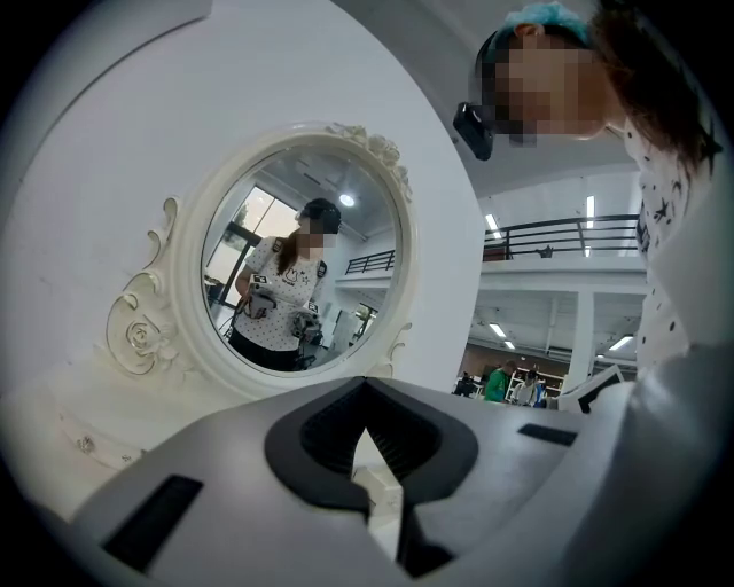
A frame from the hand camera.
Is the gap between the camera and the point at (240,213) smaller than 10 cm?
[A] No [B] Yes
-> A
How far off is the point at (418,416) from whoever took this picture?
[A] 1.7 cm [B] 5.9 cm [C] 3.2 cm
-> B
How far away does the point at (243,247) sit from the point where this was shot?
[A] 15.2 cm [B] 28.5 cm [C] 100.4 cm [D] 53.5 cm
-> B
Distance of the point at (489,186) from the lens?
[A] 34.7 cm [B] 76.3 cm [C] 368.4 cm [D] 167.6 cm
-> C
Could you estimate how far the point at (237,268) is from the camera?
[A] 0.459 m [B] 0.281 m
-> B
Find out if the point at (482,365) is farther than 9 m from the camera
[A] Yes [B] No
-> B
